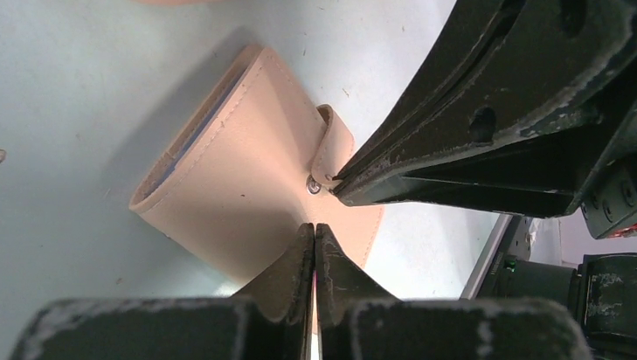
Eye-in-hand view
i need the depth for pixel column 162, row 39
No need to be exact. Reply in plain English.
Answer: I'd estimate 121 mm.
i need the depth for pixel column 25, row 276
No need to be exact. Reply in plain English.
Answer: Estimated at 96 mm.
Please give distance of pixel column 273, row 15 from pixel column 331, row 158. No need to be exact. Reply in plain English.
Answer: About 64 mm apart.
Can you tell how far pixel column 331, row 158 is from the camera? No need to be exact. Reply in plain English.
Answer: Estimated at 159 mm.
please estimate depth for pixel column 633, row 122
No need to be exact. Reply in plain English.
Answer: I'd estimate 65 mm.
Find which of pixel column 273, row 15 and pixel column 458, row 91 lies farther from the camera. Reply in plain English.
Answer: Pixel column 273, row 15 is further away.
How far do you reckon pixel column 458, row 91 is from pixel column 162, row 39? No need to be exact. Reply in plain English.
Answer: Estimated: 93 mm.
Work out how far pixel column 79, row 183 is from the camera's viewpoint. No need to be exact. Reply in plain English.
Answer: Pixel column 79, row 183 sits about 104 mm away.
